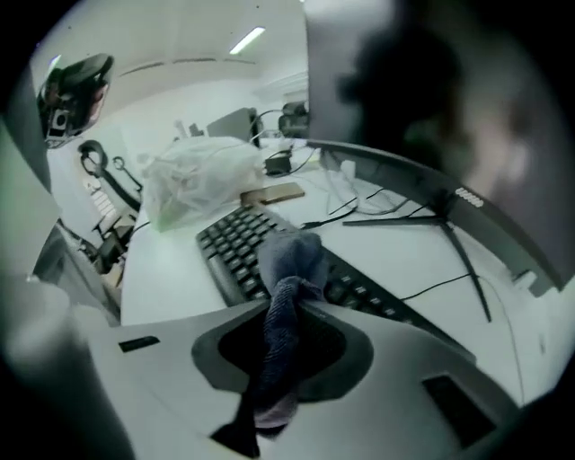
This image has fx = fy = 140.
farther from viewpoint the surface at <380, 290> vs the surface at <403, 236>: the surface at <403, 236>
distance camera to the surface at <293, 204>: 11.3 inches
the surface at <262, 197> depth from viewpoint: 12.1 inches
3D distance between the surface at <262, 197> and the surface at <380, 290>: 11.1 inches
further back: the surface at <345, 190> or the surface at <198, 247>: the surface at <345, 190>
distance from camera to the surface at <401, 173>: 9.5 inches
